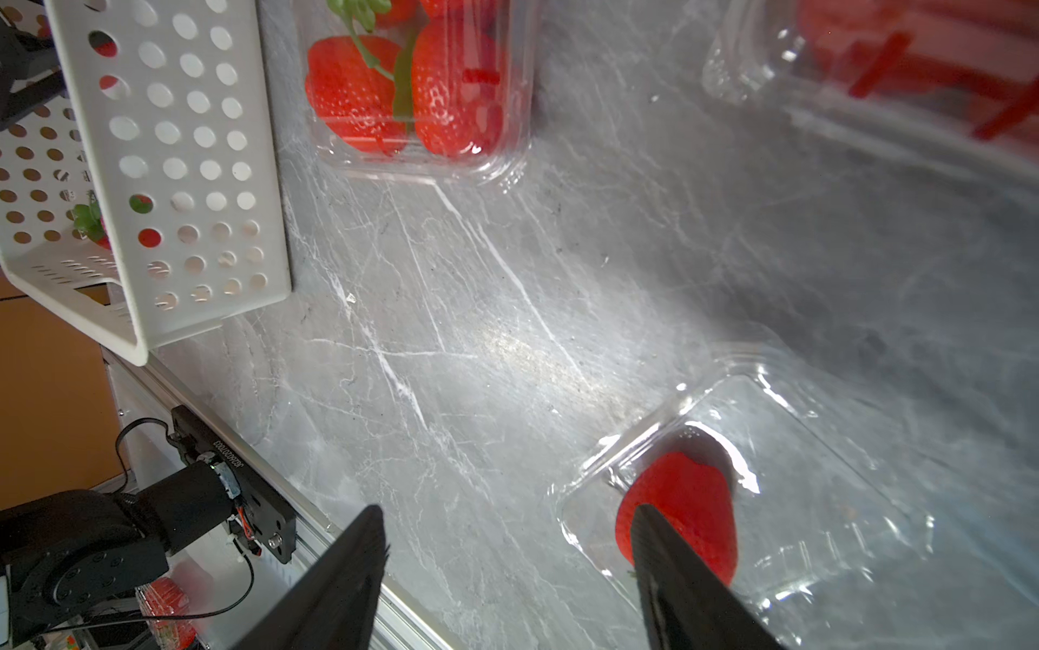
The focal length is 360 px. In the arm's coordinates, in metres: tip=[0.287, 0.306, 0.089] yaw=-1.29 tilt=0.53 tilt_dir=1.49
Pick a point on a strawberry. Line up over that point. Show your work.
Strawberry: pixel (683, 486)
Spot straight below the gripper: (594, 398)
Error right in the image: about 0.038 m
Error up in the image: about -0.013 m
Image right, in the arm's axes = (cos(yaw), sin(yaw)) = (cos(-1.29), sin(-1.29)) = (0.277, -0.961)
Image up, in the arm's axes = (-sin(yaw), cos(yaw)) = (0.961, 0.277)
Move = error right * image right + error up * image up = 0.038 * (0.277, -0.961) + (-0.013) * (0.961, 0.277) = (-0.002, -0.040) m
Goal = tip + move = (0.287, 0.306) + (-0.002, -0.040) = (0.285, 0.266) m
Length of the move = sqrt((-0.002)^2 + (-0.040)^2) = 0.040 m
Lined up before the move (within 0.02 m)? 0.040 >= 0.02, so no
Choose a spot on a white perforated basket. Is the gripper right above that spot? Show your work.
White perforated basket: pixel (168, 136)
Spot straight below the gripper: (594, 398)
Error right in the image: about -0.193 m
Error up in the image: about 0.102 m
Image right, in the arm's axes = (cos(yaw), sin(yaw)) = (cos(-1.29), sin(-1.29)) = (0.277, -0.961)
Image up, in the arm's axes = (-sin(yaw), cos(yaw)) = (0.961, 0.277)
Move = error right * image right + error up * image up = -0.193 * (0.277, -0.961) + 0.102 * (0.961, 0.277) = (0.045, 0.214) m
Goal = tip + move = (0.287, 0.306) + (0.045, 0.214) = (0.332, 0.520) m
Length of the move = sqrt(0.045^2 + 0.214^2) = 0.219 m
Lined up (within 0.02 m)? 0.219 >= 0.02, so no
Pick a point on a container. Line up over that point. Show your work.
Container: pixel (427, 116)
Spot straight below the gripper: (594, 398)
Error right in the image: about -0.050 m
Error up in the image: about 0.100 m
Image right, in the arm's axes = (cos(yaw), sin(yaw)) = (cos(-1.29), sin(-1.29)) = (0.277, -0.961)
Image up, in the arm's axes = (-sin(yaw), cos(yaw)) = (0.961, 0.277)
Move = error right * image right + error up * image up = -0.050 * (0.277, -0.961) + 0.100 * (0.961, 0.277) = (0.082, 0.076) m
Goal = tip + move = (0.287, 0.306) + (0.082, 0.076) = (0.369, 0.382) m
Length of the move = sqrt(0.082^2 + 0.076^2) = 0.112 m
Lined up before the move (within 0.02 m)? 0.112 >= 0.02, so no
